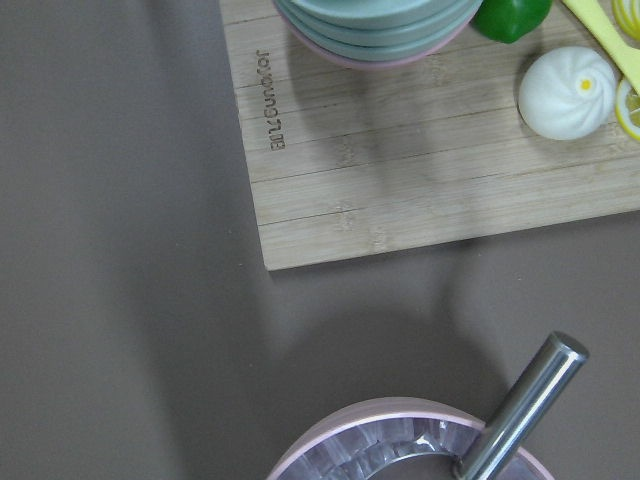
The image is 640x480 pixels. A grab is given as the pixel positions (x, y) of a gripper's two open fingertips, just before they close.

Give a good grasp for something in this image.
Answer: [[531, 44], [585, 152]]

